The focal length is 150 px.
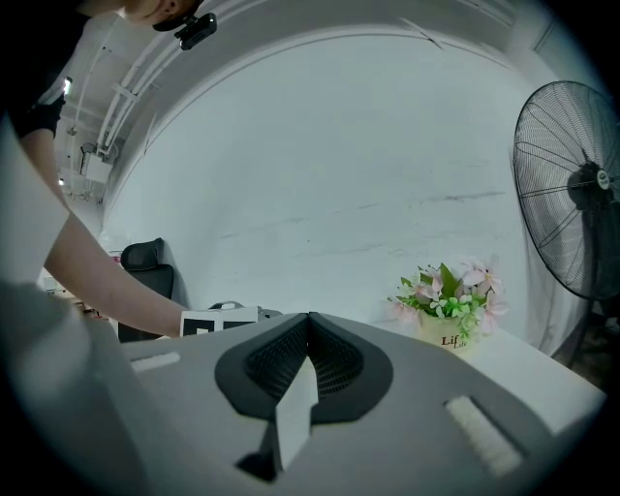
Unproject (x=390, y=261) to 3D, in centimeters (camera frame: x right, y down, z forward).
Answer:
(20.8, 4.3, 35.5)

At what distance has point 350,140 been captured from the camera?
38.1 centimetres

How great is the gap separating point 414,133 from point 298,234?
0.483 metres

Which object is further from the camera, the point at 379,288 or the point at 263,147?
the point at 263,147

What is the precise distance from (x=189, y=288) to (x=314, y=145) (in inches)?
30.23

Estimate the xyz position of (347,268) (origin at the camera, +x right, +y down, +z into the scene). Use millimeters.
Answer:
(96, 64, 382)

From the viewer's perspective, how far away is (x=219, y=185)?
1.622ft

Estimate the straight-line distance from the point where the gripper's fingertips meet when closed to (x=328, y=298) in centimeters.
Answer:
30.7

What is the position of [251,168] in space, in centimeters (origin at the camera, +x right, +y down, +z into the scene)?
(-20.9, -26.9, 46.0)

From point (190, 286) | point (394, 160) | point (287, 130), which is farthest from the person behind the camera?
point (190, 286)

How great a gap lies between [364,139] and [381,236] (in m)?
0.298

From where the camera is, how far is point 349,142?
381 millimetres

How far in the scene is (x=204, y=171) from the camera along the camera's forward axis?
521mm

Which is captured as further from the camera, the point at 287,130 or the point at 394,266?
the point at 287,130

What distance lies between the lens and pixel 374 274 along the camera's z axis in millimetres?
364

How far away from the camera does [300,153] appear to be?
417mm

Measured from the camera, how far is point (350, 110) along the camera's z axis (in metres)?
0.379

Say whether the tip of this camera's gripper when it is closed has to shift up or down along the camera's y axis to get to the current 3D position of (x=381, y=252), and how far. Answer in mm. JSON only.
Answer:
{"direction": "up", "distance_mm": 33}

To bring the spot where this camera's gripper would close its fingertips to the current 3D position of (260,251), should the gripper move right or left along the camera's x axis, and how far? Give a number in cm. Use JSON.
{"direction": "left", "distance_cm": 15.3}

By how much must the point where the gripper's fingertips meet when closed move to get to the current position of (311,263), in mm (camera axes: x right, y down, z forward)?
(8, -2, 298)

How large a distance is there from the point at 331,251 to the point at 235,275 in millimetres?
336

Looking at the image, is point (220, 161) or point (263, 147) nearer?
point (263, 147)

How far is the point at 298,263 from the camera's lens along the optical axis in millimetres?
413

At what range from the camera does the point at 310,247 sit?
40.6 centimetres

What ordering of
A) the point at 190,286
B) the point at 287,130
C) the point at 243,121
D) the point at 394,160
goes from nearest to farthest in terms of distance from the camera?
1. the point at 394,160
2. the point at 287,130
3. the point at 243,121
4. the point at 190,286

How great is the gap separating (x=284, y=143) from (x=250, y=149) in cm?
13.9

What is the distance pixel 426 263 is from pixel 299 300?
0.368m
